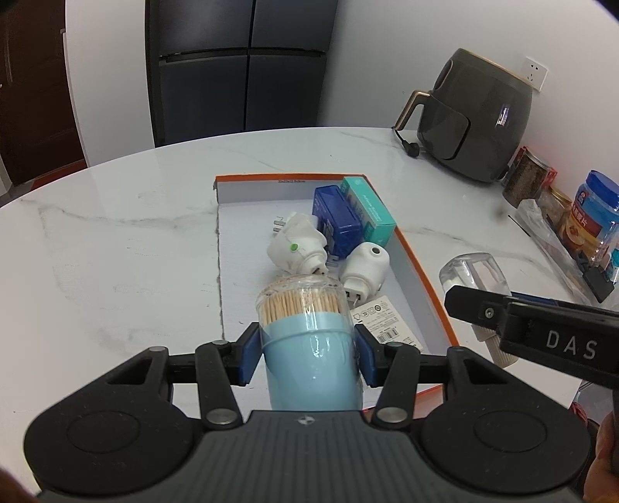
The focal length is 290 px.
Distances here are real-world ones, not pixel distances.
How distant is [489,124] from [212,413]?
0.675 meters

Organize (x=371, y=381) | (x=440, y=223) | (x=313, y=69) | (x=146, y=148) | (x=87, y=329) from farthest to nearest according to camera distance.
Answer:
(x=313, y=69) > (x=146, y=148) > (x=440, y=223) > (x=87, y=329) > (x=371, y=381)

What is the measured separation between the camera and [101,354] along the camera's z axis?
0.706 feet

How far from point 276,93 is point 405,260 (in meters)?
1.190

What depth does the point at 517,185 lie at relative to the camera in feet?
1.861

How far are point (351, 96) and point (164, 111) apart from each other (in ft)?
2.744

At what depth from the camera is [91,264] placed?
277 millimetres

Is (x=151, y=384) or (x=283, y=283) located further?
(x=283, y=283)

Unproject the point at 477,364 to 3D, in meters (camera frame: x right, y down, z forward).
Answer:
(0.056, 0.033, 0.081)

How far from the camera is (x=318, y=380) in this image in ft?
0.372

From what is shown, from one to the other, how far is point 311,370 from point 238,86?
1.288 m

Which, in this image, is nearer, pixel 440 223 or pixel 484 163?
pixel 440 223

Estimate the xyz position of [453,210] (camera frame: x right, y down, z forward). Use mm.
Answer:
(260, -101, 472)

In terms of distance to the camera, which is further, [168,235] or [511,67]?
[511,67]

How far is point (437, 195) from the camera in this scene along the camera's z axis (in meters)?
0.494

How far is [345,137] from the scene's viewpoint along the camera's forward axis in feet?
1.945

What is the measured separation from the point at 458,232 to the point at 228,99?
3.648 ft

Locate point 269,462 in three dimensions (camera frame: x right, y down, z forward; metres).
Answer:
(-0.007, 0.038, 0.046)

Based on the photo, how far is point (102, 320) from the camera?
0.238 metres

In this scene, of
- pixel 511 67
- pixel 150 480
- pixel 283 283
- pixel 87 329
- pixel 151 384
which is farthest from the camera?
pixel 511 67

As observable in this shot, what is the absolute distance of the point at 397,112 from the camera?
99.7 centimetres

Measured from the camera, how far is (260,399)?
0.223 metres
